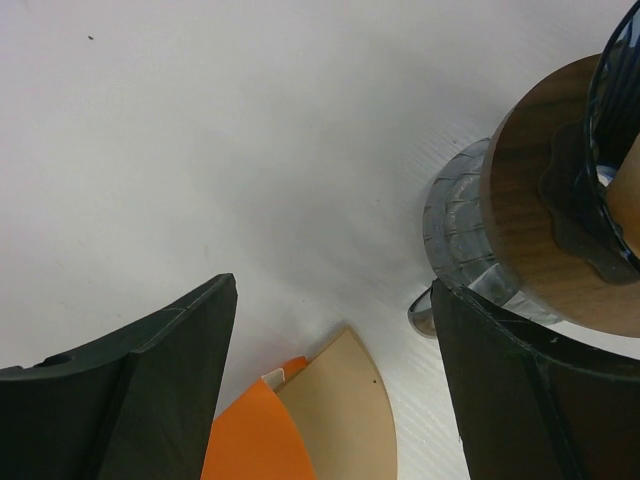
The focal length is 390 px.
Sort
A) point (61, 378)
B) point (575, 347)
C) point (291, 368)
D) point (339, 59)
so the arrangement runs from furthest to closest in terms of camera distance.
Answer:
point (339, 59) > point (291, 368) > point (575, 347) > point (61, 378)

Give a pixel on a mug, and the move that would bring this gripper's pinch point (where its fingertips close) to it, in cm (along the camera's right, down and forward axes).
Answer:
(457, 222), offset (6.9, -2.9, 5.6)

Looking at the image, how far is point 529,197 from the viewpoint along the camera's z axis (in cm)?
13.7

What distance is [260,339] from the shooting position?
0.244 metres

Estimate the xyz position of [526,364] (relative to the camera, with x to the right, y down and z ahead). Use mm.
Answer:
(38, 24, 74)

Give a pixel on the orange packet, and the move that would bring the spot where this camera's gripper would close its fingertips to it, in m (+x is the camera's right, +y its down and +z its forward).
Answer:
(250,445), offset (-0.036, 0.078, 0.035)

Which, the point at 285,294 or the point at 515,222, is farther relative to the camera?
the point at 285,294

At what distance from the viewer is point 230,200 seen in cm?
25.4

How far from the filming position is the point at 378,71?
10.05 inches

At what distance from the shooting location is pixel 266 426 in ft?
0.606

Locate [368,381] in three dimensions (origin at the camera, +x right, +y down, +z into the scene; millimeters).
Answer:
(26, 85, 234)

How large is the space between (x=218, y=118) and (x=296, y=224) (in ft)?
0.293

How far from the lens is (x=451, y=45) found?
0.254 meters

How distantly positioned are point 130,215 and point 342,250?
142 mm

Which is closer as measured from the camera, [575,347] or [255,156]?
[575,347]

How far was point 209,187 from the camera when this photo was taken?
0.256 meters

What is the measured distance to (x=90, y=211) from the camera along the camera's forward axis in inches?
10.21

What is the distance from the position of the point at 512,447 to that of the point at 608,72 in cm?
11.0

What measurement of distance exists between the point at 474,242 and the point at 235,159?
157 millimetres
